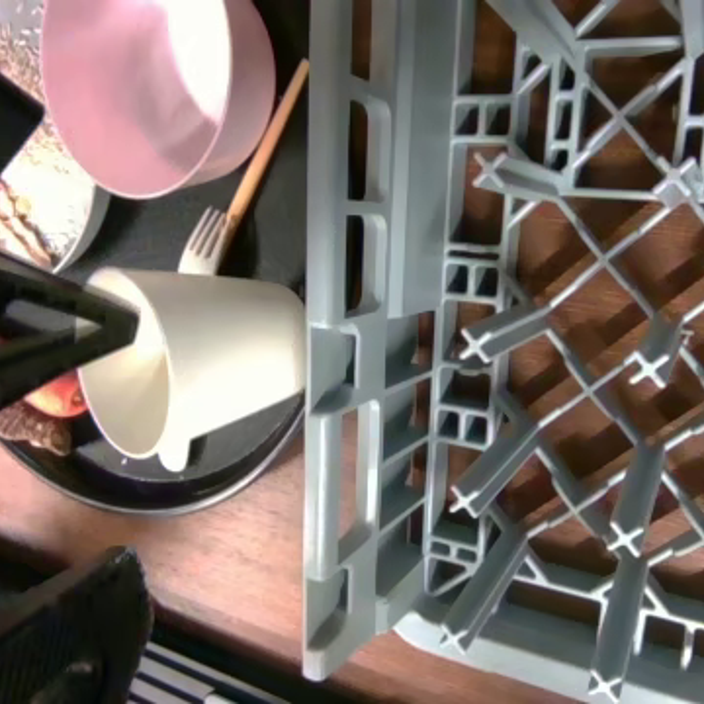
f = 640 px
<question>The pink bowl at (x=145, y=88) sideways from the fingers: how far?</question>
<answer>0.163 m left</answer>
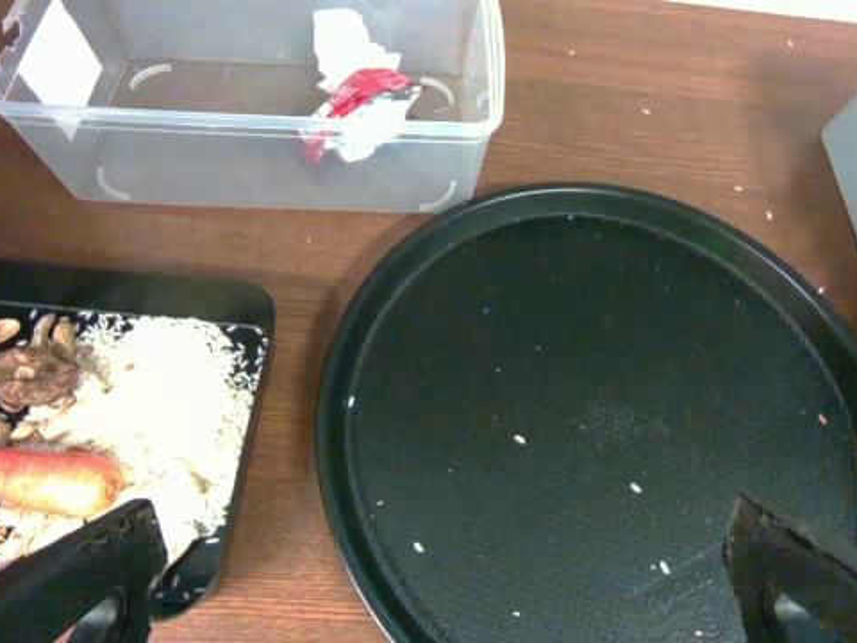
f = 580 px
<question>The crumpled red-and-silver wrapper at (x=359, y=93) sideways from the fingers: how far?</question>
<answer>0.070 m left</answer>
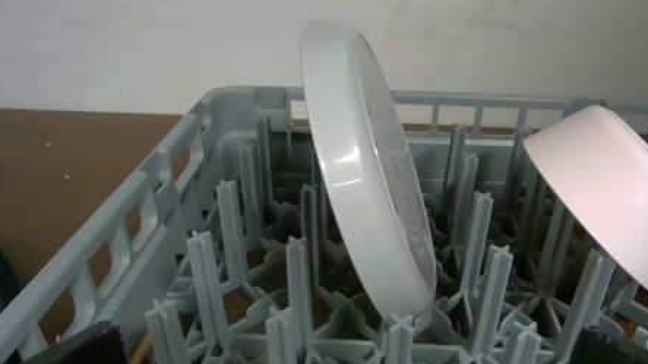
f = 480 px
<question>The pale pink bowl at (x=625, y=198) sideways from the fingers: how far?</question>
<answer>0.141 m right</answer>
